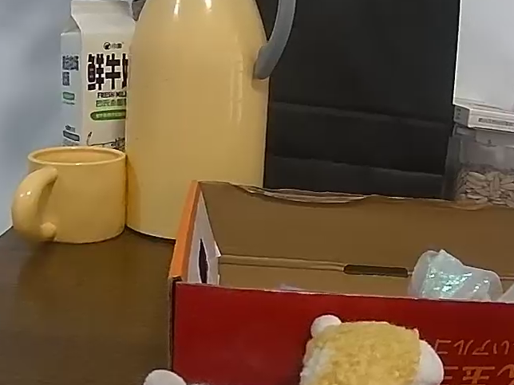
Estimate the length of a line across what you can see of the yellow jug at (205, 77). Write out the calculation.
Actual span ≈ 13.0 cm
Endpoints: (130, 63), (268, 89)
Span in the image = √((268 - 130)² + (89 - 63)²) = 140 px
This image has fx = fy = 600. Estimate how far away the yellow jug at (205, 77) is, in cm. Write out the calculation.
Distance = focal length × actual span / span in the image = 600 × 13.0 / 140 = 55.7 cm
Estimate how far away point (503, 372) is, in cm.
28.5
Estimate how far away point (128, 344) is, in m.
0.369
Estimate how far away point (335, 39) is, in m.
0.632
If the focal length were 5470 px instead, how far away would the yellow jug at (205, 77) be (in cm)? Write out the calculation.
Distance = focal length × actual span / span in the image = 5470 × 13.0 / 140 = 507.9 cm
